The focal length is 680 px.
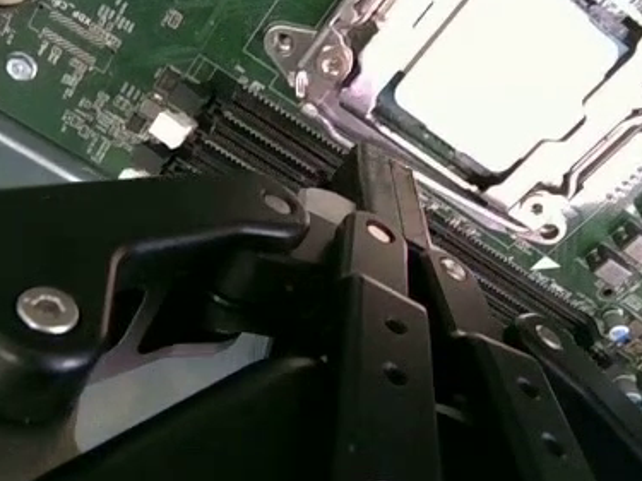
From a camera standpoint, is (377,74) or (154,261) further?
(377,74)

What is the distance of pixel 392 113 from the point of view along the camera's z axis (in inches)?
6.89

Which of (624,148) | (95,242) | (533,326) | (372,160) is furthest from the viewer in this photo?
(624,148)

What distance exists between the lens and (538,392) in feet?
0.303

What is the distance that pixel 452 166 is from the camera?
0.602 feet

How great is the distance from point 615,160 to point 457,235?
47 mm

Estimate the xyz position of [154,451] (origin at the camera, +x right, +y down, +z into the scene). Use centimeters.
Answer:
(-1.6, 2.1, 6.7)

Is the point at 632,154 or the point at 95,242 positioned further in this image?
the point at 632,154

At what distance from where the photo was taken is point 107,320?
7.6cm

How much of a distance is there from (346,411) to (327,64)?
0.113 meters

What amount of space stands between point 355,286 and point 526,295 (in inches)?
5.09

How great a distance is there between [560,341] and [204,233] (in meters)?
0.065

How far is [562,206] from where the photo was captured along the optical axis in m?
0.188

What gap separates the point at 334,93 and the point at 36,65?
0.079 m

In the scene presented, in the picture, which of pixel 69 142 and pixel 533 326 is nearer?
pixel 533 326

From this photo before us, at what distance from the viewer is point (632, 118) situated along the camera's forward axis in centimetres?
17.2

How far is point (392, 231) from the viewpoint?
123 mm

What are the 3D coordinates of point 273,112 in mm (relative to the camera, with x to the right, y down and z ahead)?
(-13, -34, 179)

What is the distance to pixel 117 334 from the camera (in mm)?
94

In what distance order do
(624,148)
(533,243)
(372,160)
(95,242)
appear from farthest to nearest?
(533,243) > (624,148) > (372,160) > (95,242)

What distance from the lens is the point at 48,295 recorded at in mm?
74

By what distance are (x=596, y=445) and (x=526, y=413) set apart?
22mm

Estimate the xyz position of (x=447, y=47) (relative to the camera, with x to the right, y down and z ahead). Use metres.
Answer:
(0.030, -0.046, 0.161)
